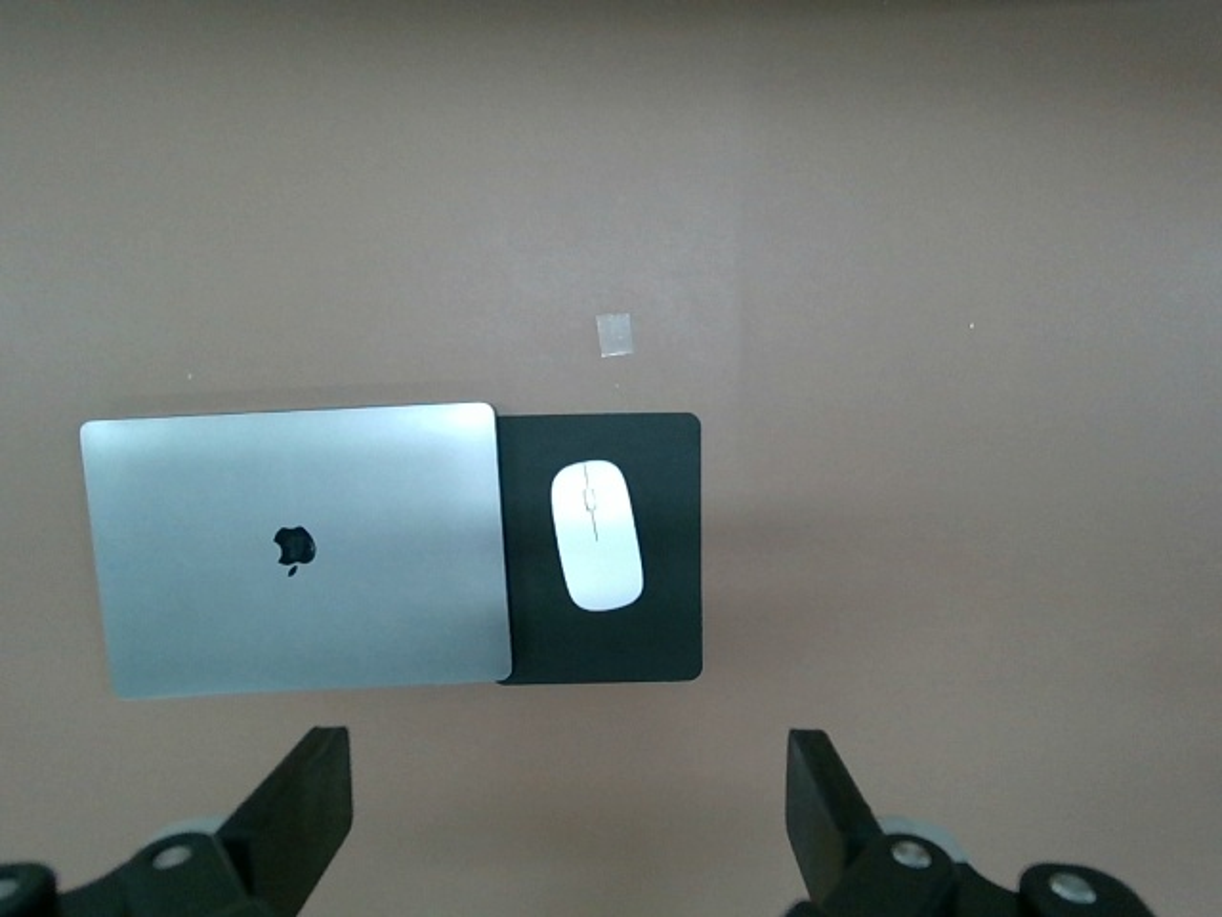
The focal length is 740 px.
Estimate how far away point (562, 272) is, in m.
0.537
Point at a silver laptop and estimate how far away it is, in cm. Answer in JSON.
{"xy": [294, 549], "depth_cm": 54.3}
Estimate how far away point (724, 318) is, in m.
0.543
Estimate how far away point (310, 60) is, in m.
0.517
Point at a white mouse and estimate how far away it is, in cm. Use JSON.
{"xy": [592, 507], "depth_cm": 53.7}
